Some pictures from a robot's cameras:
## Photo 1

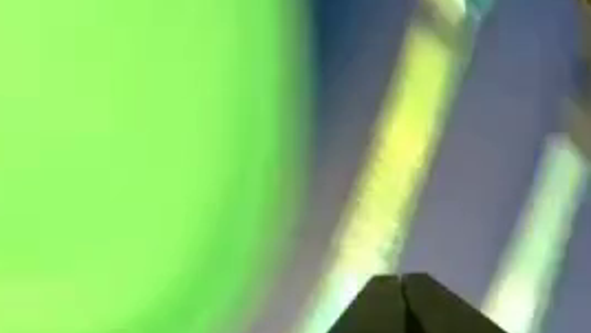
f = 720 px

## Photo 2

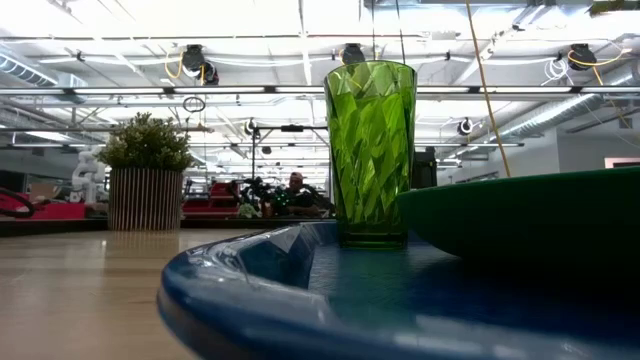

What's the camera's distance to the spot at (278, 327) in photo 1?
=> 20.4 centimetres
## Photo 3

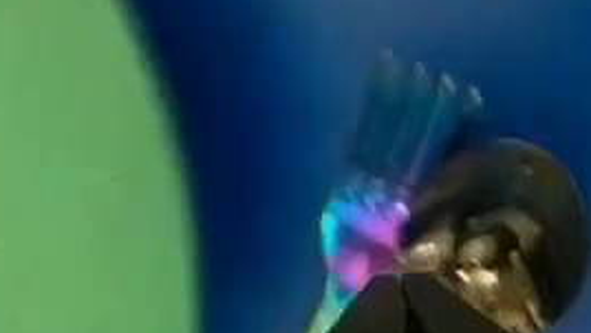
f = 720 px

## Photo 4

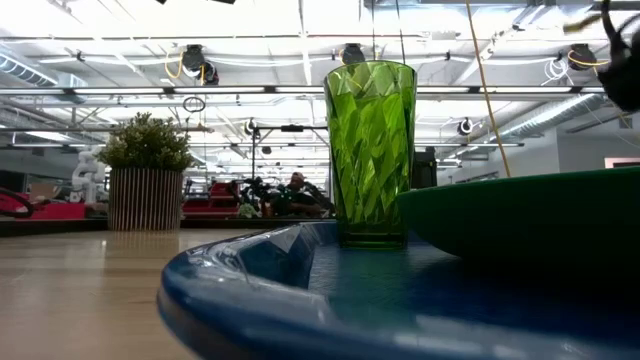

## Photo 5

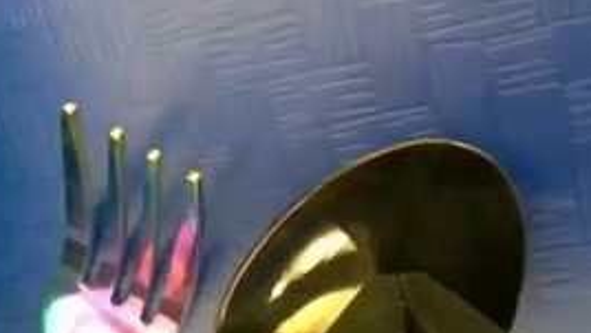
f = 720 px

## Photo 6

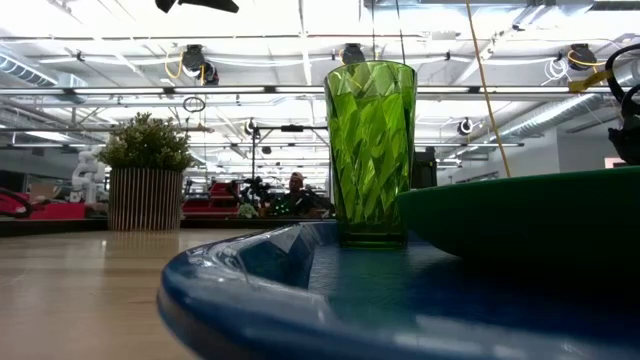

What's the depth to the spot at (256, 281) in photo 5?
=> 11.1 centimetres
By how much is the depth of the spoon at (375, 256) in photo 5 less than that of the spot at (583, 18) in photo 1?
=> 3.2 centimetres
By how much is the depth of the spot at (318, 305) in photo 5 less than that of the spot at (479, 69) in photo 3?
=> 5.6 centimetres
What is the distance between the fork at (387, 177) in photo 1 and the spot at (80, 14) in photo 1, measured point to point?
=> 7.7 centimetres
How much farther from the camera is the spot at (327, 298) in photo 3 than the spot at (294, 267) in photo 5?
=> 8.6 centimetres
